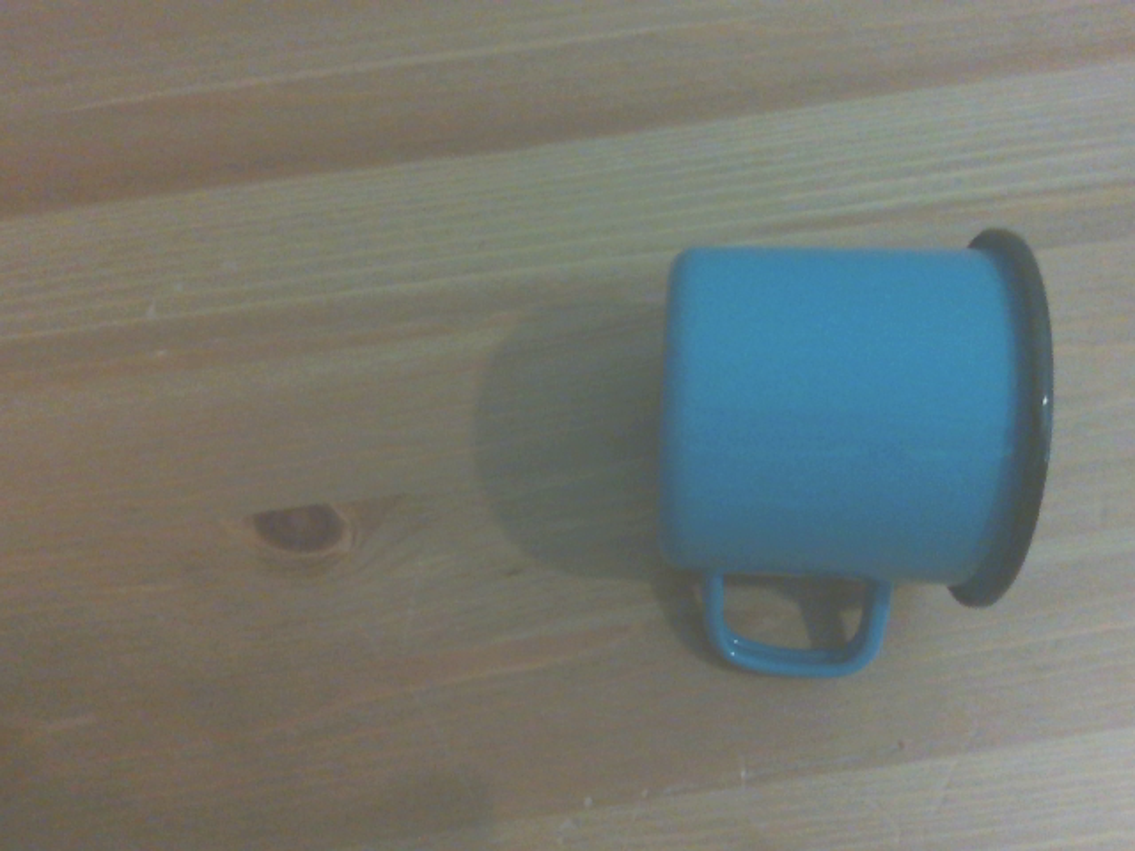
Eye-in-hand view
Prompt: How far back from the lens is the mug at column 857, row 398?
Response: 234 mm

Prompt: Teleop here, how wide is the mug at column 857, row 398 so I can set the jaws?
Response: 82 mm

